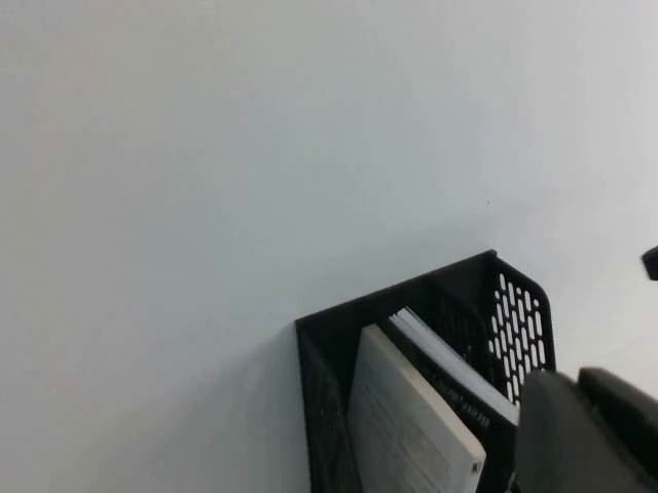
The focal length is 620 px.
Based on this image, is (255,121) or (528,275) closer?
(255,121)

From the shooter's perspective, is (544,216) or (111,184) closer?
(111,184)

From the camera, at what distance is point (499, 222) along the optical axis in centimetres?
74.5

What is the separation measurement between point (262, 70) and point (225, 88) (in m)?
0.037

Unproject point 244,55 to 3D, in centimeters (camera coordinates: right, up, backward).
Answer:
(-6.9, 16.8, -52.7)

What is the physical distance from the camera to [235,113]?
1.783 ft

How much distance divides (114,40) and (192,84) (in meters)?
0.068

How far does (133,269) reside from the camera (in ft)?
1.829

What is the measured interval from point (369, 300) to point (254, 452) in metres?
0.219

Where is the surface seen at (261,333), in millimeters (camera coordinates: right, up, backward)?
(-67, -83, -650)

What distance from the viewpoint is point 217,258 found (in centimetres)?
59.2

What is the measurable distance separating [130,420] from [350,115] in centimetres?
37.0

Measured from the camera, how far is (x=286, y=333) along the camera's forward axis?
664 millimetres

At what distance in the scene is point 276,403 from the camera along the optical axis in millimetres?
697

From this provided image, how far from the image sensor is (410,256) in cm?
70.2

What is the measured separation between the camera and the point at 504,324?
30.35 inches
